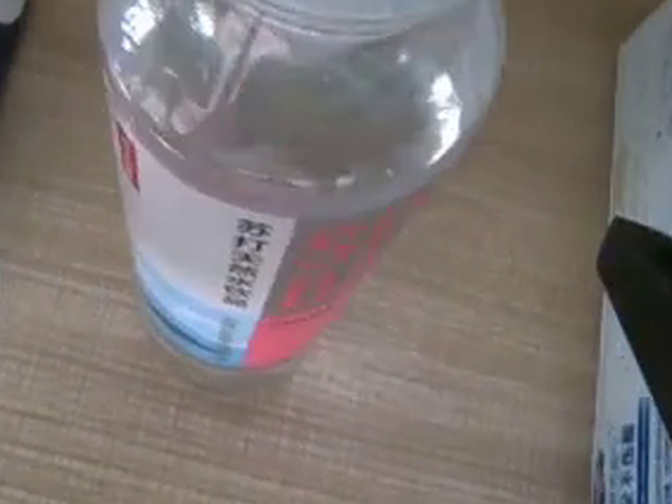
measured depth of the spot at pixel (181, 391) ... 23.6cm
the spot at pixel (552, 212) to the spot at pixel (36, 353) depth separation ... 5.4cm
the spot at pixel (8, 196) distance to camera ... 24.2cm
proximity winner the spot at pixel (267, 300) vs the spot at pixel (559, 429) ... the spot at pixel (267, 300)
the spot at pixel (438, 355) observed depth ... 25.7cm
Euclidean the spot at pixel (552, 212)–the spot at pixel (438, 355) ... 6.8cm
